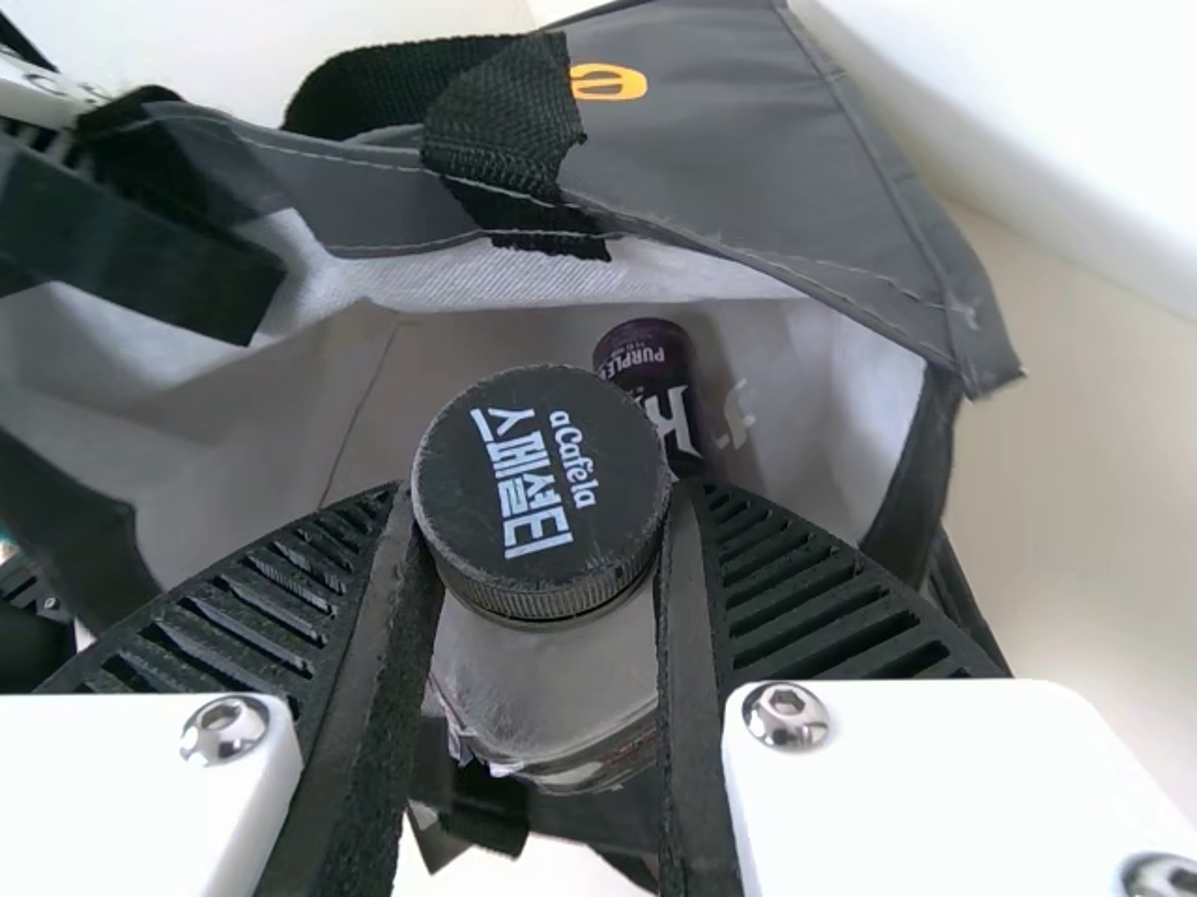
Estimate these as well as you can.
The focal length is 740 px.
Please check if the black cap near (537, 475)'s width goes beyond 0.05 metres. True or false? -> false
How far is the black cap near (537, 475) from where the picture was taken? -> about 0.106 metres
